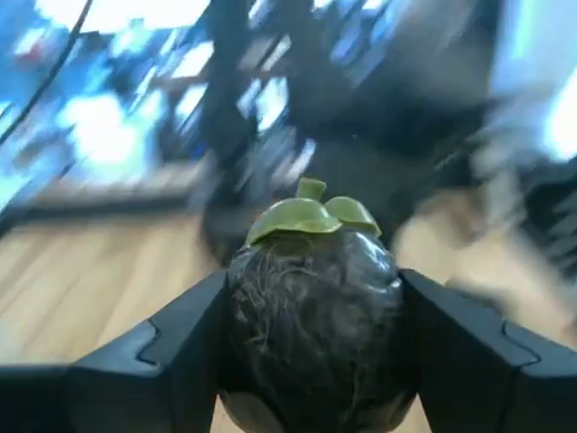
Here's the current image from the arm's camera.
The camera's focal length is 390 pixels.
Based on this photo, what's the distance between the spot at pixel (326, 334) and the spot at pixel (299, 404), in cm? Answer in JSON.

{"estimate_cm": 1.5}

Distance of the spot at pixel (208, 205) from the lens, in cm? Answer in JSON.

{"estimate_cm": 59.8}

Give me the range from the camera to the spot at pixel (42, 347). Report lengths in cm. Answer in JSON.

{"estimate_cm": 38.7}

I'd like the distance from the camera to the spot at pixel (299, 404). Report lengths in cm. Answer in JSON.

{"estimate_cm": 8.0}

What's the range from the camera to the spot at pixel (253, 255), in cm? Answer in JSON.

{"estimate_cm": 10.0}

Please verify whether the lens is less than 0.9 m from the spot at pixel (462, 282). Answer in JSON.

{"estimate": true}

